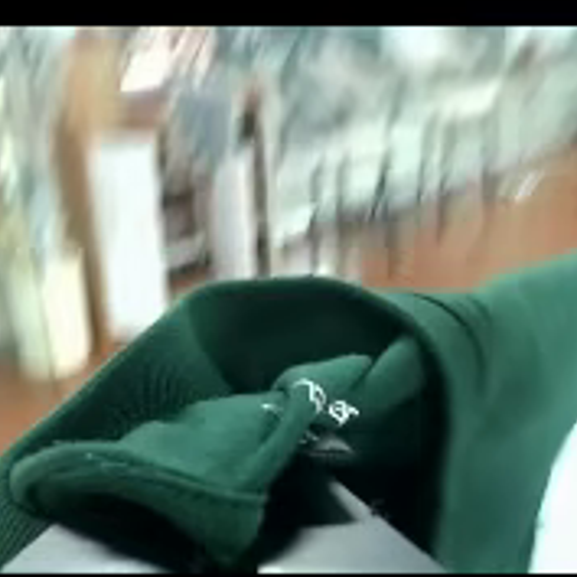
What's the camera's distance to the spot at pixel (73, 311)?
About 2.39 m
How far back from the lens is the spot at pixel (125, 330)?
About 2.51 m
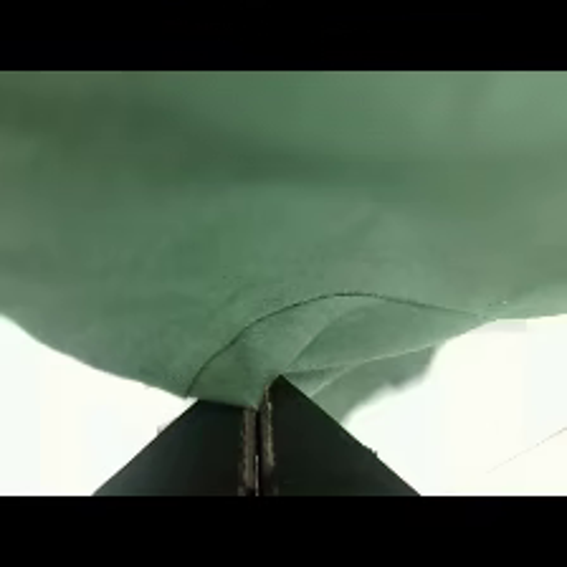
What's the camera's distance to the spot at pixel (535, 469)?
About 0.53 m
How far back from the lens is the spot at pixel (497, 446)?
About 0.46 m
